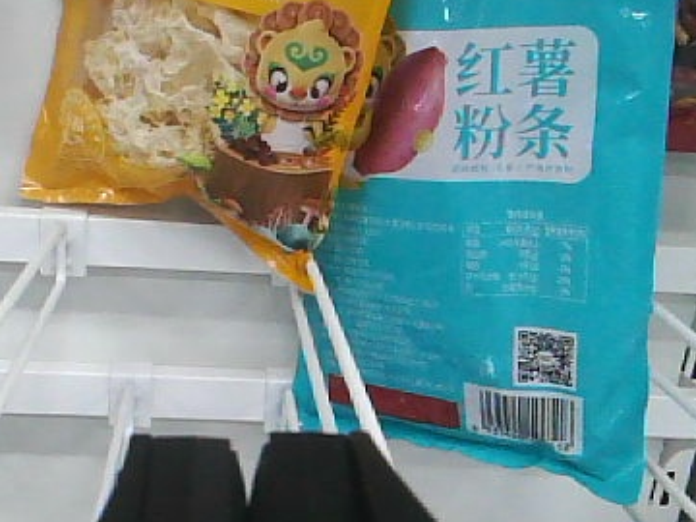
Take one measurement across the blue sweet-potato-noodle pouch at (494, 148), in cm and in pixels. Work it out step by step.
Physical size ≈ 13.8 cm
Edge pixels: (355, 139), (661, 160)
Size in the image = √((661 - 355)² + (160 - 139)²) = 307 px
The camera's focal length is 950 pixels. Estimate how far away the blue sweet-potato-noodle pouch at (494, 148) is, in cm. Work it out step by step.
Depth = focal length · physical size / size in the image = 950 · 13.8 / 307 = 42.7 cm
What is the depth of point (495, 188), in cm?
45.1
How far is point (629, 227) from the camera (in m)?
0.429
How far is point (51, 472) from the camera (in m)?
0.618
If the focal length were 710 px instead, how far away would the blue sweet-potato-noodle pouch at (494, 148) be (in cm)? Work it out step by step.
Depth = focal length · physical size / size in the image = 710 · 13.8 / 307 = 31.9 cm
